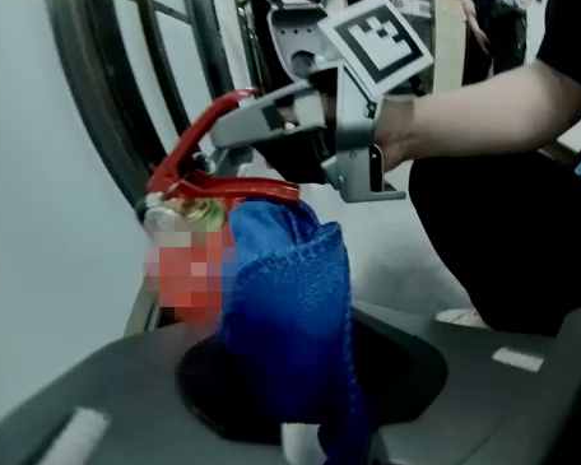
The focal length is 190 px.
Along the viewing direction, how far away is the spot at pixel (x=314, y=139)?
approximately 6.4 inches
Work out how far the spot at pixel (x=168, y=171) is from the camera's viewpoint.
approximately 4.4 inches
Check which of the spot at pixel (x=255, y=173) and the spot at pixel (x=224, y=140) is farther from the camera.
the spot at pixel (x=255, y=173)
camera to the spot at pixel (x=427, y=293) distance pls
approximately 17.1 inches
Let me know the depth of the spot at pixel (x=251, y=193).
approximately 4.6 inches
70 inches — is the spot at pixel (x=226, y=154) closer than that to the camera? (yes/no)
yes
